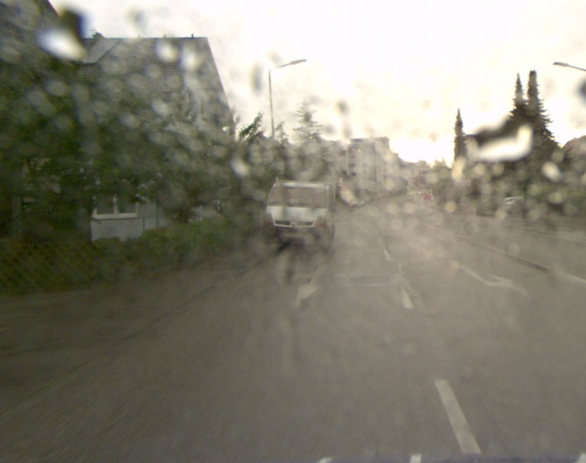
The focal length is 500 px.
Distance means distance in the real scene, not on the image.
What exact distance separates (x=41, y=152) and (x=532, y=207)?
31869 mm

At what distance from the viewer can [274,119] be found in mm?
26275

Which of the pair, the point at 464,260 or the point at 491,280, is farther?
the point at 464,260

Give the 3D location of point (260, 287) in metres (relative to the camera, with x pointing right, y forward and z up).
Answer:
(-0.46, 10.29, -1.07)

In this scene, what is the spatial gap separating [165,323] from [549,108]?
66.4 meters

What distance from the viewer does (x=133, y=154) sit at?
40.9 feet

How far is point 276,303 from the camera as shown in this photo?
8.80 metres

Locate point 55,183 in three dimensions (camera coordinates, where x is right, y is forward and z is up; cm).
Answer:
(-476, 1235, 107)

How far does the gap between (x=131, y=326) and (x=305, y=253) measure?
9033 mm

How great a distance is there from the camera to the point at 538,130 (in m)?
57.7

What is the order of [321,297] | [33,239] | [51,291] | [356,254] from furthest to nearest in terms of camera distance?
[356,254] → [33,239] → [51,291] → [321,297]

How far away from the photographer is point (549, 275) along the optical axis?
367 inches

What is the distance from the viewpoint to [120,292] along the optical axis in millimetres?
10035

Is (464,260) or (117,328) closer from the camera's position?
(117,328)

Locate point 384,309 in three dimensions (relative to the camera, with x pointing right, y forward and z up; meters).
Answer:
(1.50, 7.72, -1.20)

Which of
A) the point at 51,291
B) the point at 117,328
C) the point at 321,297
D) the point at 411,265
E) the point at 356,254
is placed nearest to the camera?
the point at 117,328

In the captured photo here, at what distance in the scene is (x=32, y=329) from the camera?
25.6 feet

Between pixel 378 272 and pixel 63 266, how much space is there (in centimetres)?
686

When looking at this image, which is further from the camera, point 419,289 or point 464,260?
point 464,260

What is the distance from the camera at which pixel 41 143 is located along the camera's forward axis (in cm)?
1146

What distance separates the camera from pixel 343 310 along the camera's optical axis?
25.6 feet

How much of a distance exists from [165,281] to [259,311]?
3613mm

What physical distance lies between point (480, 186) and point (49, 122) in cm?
5436
